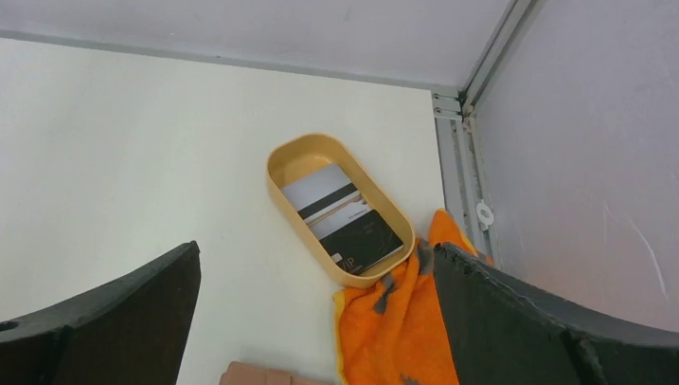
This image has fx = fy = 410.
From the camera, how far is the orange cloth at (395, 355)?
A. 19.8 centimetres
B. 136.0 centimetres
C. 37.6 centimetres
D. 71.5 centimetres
C. 37.6 centimetres
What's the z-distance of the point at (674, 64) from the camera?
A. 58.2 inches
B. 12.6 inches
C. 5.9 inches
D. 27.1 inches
B. 12.6 inches
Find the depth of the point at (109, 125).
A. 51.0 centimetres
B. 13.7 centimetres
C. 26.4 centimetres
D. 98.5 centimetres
A. 51.0 centimetres
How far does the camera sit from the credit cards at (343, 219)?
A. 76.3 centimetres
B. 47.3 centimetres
B. 47.3 centimetres
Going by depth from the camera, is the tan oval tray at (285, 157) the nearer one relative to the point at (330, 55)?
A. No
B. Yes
B. Yes
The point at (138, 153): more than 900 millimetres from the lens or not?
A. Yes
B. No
B. No
